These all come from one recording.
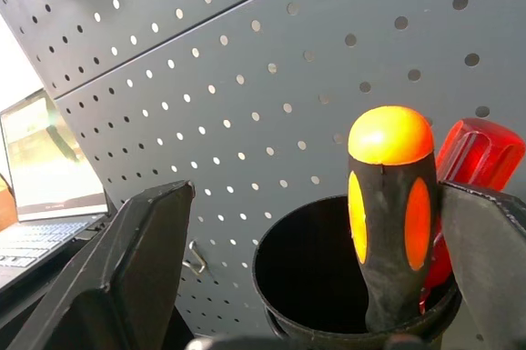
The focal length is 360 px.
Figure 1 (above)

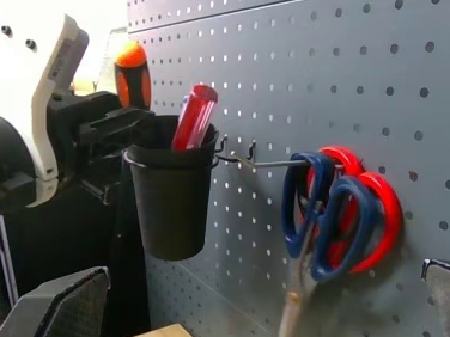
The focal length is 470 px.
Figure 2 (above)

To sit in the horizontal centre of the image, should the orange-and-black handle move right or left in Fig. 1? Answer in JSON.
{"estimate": "left"}
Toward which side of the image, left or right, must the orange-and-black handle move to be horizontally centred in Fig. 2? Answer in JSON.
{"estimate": "right"}
